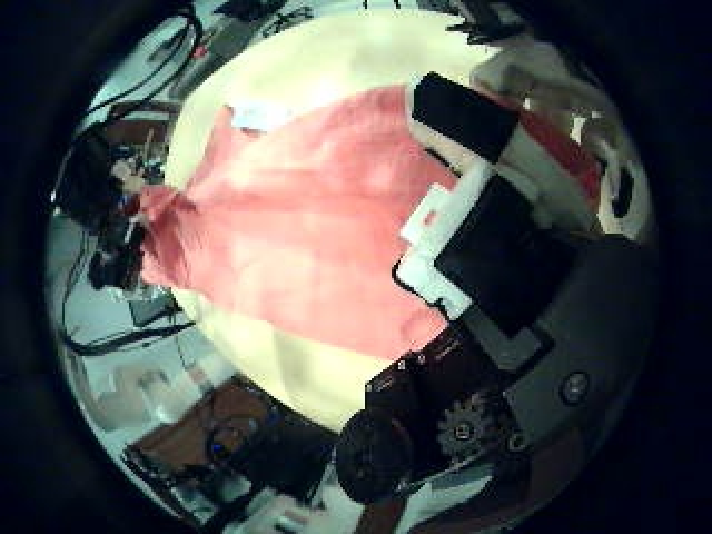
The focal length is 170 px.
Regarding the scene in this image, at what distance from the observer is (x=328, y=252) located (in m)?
0.162

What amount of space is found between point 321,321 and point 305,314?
0.068ft

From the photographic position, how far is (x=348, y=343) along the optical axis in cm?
18.1

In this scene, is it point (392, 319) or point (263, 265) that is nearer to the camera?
point (392, 319)

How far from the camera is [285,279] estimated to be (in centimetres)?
18.5

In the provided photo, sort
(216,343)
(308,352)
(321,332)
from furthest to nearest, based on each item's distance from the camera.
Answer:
(216,343) → (308,352) → (321,332)

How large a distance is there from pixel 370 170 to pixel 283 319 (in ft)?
0.642

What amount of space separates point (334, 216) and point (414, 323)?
0.126 metres

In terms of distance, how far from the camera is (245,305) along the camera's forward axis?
212 mm

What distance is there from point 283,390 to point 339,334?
0.238 metres

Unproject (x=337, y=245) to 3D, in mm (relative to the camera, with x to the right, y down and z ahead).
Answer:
(-13, -15, 158)

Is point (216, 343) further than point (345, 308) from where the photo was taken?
Yes

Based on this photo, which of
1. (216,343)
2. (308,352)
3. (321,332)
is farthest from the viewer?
(216,343)

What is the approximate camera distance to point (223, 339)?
1.053 feet

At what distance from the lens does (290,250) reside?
0.175 m

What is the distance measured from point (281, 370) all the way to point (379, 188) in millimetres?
319

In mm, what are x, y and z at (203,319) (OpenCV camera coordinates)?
(-399, 155, 347)

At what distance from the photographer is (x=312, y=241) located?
6.48 inches

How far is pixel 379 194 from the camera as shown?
135 mm

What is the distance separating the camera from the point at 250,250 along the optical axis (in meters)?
0.192

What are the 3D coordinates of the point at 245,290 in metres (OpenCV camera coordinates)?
(-0.144, 0.039, 0.207)

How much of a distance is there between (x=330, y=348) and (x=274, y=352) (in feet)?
0.393

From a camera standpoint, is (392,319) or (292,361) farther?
(292,361)
